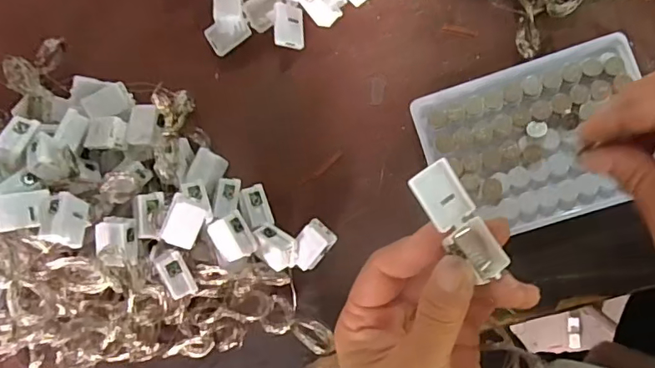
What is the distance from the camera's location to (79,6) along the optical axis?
38.4 cm

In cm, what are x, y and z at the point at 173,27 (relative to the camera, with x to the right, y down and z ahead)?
(-10.4, -10.6, 37.0)

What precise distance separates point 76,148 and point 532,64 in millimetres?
282

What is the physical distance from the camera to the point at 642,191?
0.212 m

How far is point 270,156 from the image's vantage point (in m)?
0.344

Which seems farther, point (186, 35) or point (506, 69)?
point (186, 35)

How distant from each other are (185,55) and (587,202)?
0.274 m

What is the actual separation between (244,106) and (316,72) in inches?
2.10

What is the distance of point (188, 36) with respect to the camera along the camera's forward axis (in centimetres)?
36.8

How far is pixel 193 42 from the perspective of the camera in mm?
365

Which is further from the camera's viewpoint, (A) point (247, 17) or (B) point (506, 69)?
(A) point (247, 17)

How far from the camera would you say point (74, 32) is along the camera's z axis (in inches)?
14.80

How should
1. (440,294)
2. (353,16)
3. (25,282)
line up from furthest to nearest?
(353,16) → (25,282) → (440,294)

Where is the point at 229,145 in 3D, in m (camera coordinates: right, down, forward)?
(-0.064, -0.025, 0.351)

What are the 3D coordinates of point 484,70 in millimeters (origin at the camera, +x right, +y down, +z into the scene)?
(97, -70, 315)

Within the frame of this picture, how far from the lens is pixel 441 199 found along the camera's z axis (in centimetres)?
22.1

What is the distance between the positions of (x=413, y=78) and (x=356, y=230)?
0.103 metres

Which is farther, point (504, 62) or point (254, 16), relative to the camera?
point (254, 16)

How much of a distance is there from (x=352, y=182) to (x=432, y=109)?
68 mm

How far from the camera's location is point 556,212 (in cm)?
28.8

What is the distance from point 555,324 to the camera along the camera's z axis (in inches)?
35.64

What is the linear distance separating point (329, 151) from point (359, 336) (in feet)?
0.428

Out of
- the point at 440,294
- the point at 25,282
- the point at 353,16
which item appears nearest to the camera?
the point at 440,294
